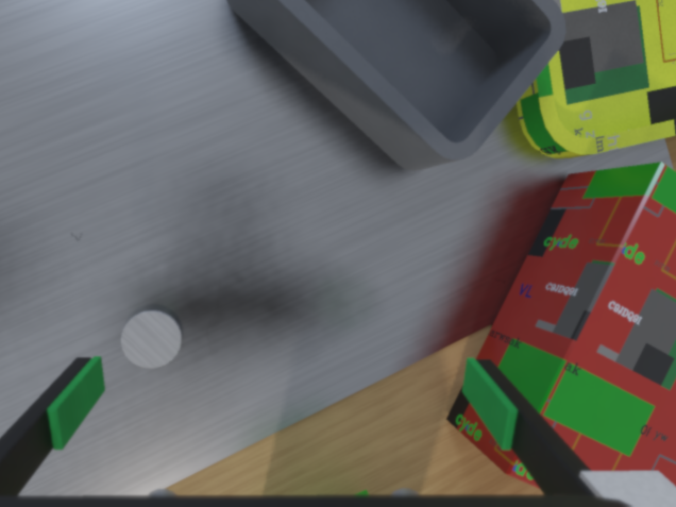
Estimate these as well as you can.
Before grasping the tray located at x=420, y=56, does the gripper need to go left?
no
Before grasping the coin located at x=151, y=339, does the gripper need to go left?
yes
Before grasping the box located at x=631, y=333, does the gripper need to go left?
no
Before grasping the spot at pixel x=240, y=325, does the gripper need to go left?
yes
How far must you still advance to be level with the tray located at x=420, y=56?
7.0 cm
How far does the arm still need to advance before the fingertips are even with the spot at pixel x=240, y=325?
4.3 cm
